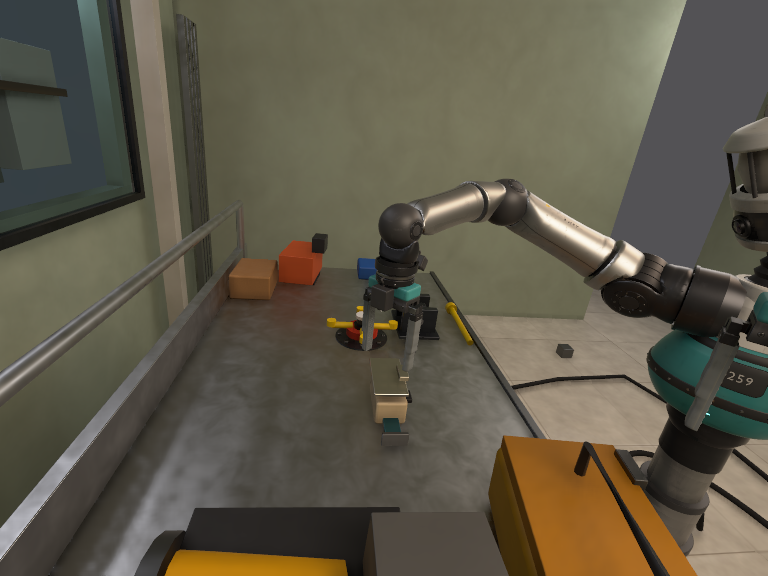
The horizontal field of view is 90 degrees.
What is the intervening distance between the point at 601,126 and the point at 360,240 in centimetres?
212.9

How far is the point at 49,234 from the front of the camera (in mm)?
1505

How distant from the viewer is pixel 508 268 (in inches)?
136.67

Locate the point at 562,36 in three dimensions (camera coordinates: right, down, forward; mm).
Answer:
(1295, -1825, 2811)

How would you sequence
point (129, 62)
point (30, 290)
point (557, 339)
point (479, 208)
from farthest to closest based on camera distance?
point (557, 339)
point (129, 62)
point (30, 290)
point (479, 208)

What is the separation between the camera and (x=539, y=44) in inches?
110.78

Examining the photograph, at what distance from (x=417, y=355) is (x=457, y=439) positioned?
33.3 cm

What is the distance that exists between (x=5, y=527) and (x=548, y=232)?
0.897 meters

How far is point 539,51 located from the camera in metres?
2.831

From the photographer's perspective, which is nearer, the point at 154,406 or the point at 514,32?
the point at 154,406

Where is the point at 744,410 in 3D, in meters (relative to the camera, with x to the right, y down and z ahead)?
(0.576, 0.196, 0.619)

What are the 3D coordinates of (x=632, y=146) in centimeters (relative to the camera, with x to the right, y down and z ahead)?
(203.8, -116.1, 317.6)

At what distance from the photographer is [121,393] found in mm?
714

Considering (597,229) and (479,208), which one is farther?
(597,229)

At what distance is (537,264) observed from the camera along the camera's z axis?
11.446ft

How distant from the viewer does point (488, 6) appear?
2688 mm

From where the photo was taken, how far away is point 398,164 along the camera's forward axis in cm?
302.3

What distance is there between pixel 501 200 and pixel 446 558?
1.825ft

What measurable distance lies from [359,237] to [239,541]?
2852 millimetres

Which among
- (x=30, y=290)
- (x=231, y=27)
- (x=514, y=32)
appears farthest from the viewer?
(x=514, y=32)

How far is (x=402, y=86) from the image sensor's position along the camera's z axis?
9.244 ft

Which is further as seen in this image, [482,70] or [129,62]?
[482,70]

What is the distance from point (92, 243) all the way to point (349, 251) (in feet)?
5.927
